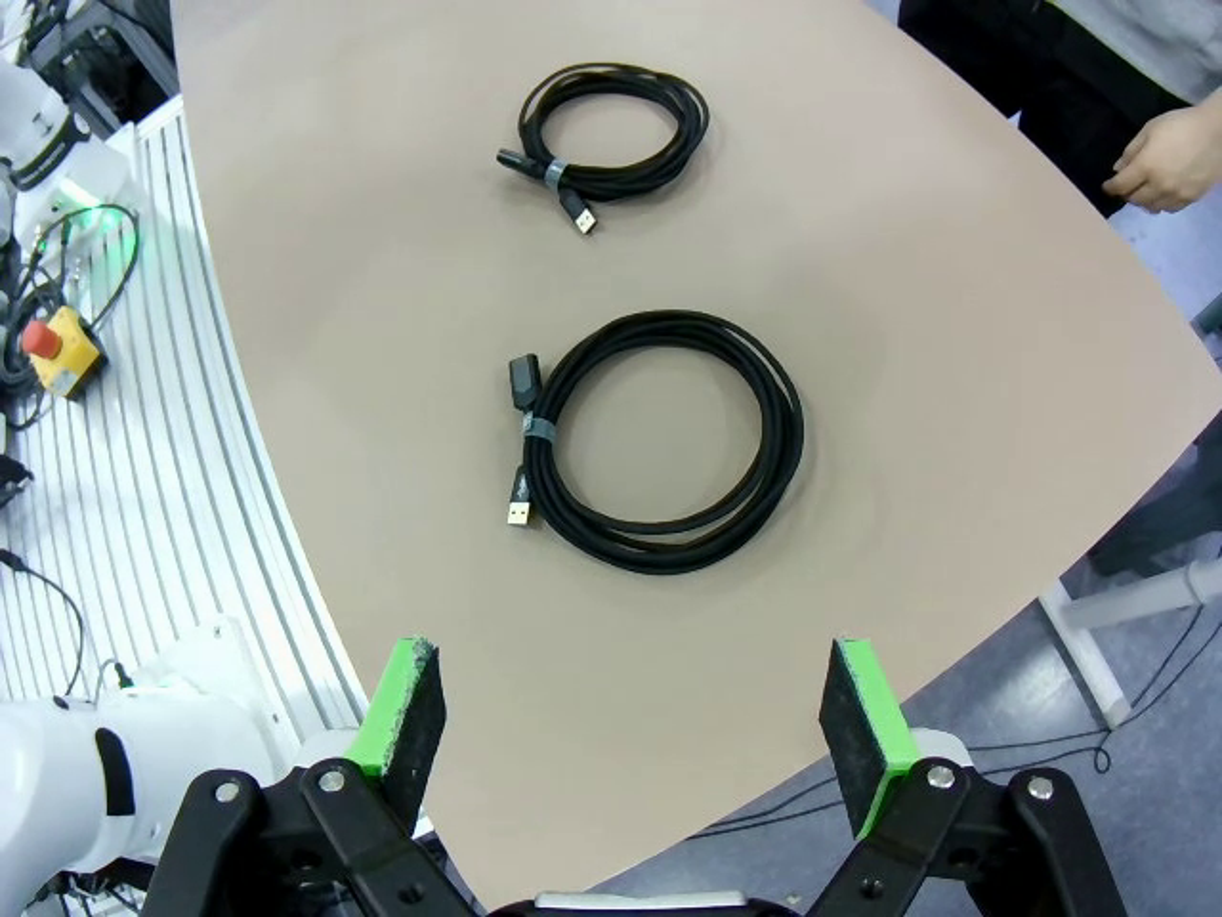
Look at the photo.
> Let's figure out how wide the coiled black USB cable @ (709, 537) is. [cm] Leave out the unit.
15.1
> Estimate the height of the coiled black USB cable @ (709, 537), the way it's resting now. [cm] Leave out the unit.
2.1
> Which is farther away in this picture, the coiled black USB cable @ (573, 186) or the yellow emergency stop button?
yellow emergency stop button
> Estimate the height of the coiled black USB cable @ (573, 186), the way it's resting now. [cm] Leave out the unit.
2.2
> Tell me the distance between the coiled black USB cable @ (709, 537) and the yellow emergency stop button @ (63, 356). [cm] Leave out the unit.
73.1
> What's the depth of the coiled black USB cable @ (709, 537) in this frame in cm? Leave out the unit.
35.6
